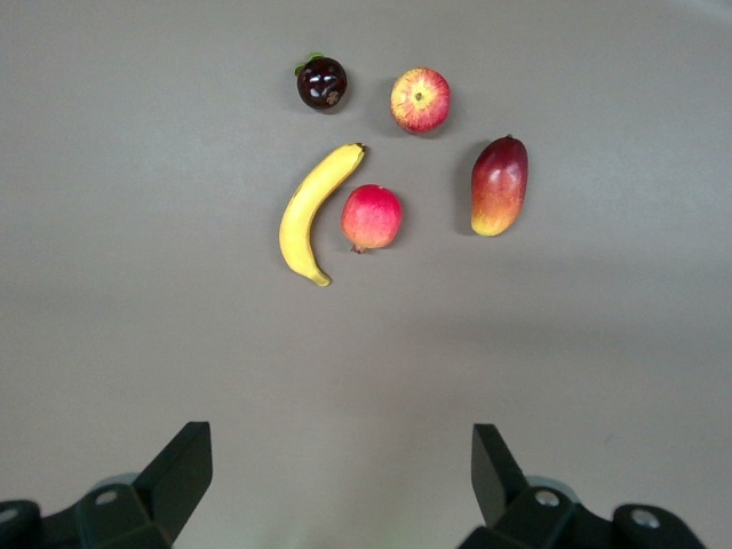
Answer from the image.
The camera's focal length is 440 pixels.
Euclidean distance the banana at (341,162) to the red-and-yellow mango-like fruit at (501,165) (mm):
193
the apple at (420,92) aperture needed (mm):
68
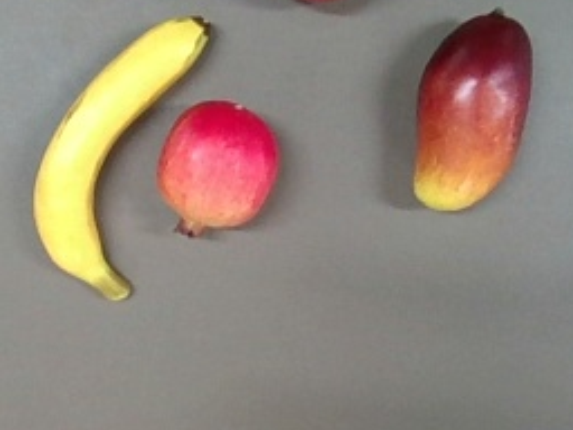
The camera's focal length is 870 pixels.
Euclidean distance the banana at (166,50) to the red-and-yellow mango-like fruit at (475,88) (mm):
189
